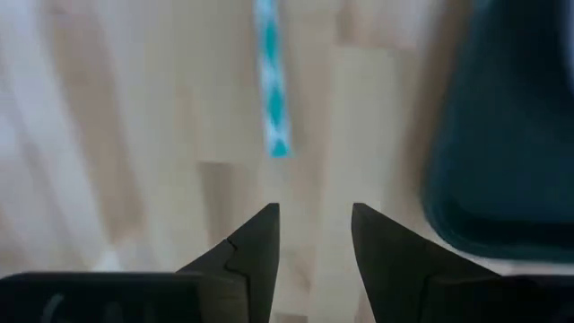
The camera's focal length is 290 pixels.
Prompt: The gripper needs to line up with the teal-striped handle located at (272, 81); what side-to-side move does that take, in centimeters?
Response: 2.0cm left to line up with the teal-striped handle located at (272, 81).

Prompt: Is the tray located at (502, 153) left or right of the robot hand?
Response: Easy: right.

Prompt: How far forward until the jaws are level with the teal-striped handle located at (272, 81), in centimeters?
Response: The teal-striped handle located at (272, 81) is 7.9cm ahead.

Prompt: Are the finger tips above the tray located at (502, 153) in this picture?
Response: No.

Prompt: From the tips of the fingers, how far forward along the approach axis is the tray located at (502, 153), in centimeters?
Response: Looks like 7.4cm.

